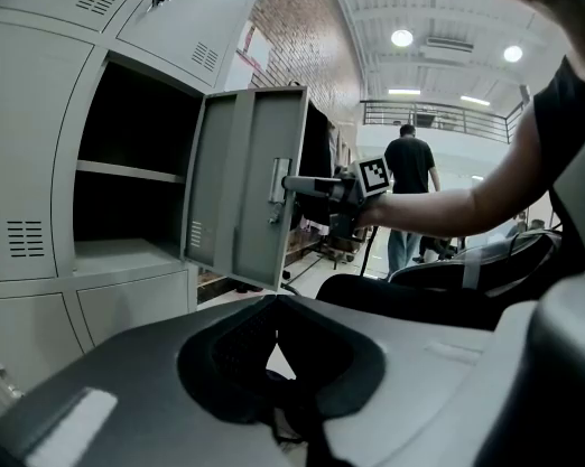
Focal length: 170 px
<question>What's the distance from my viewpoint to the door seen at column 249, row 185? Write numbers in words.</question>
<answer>thirteen inches</answer>
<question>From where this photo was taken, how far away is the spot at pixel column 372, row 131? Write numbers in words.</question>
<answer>one hundred forty-five inches</answer>
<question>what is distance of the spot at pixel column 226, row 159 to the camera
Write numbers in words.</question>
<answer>thirteen inches</answer>
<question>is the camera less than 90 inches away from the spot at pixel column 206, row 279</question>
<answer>yes</answer>
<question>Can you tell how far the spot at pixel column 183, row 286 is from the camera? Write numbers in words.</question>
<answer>fifteen inches</answer>
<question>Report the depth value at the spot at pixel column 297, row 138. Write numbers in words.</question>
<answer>twelve inches</answer>
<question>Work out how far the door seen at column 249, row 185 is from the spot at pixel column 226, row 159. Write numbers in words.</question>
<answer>three inches</answer>
